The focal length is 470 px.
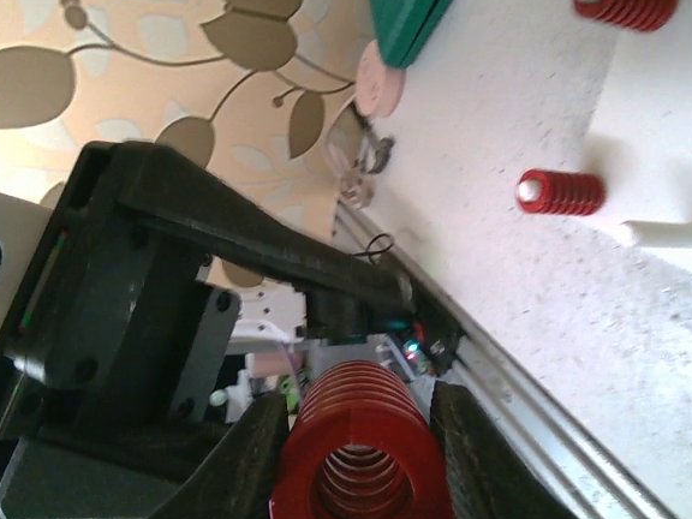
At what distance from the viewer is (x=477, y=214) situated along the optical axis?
1.490 ft

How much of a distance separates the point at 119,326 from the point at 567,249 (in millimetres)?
326

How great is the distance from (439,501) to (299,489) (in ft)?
0.08

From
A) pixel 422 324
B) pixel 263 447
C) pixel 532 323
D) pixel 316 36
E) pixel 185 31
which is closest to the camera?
pixel 263 447

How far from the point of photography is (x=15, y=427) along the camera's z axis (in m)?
0.12

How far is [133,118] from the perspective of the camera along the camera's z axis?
26.33 inches

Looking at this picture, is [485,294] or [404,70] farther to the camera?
[404,70]

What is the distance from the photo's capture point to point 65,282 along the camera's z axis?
108mm

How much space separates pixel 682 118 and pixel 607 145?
0.162 ft

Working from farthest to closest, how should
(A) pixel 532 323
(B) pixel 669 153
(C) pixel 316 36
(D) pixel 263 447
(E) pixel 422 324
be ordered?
(C) pixel 316 36, (E) pixel 422 324, (A) pixel 532 323, (B) pixel 669 153, (D) pixel 263 447

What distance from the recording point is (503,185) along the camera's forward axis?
420mm

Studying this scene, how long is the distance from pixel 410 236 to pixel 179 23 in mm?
427

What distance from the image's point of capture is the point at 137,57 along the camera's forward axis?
2.073 ft

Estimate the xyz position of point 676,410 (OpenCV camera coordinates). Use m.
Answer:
(0.199, 0.090, 0.278)

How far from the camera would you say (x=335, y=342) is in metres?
0.51

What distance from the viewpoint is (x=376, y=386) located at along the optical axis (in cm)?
9.5

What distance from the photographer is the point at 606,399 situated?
0.32 metres

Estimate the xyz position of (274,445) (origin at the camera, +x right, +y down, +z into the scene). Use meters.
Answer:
(-0.012, 0.031, 0.079)

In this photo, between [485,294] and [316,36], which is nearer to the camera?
[485,294]

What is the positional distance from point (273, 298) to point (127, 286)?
0.40 metres

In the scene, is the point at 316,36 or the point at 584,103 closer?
the point at 584,103

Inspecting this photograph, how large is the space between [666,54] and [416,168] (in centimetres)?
31.0

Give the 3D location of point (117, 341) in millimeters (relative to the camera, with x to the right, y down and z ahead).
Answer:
(-61, 22, 125)
